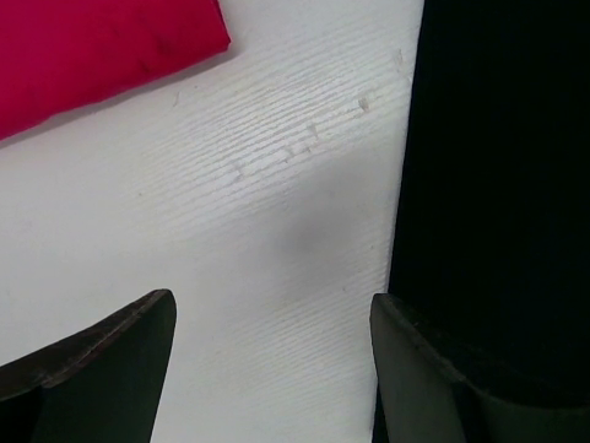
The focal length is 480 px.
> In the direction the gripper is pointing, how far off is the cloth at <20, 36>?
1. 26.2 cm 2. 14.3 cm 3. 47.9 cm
2. 14.3 cm
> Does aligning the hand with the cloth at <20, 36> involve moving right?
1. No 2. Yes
1. No
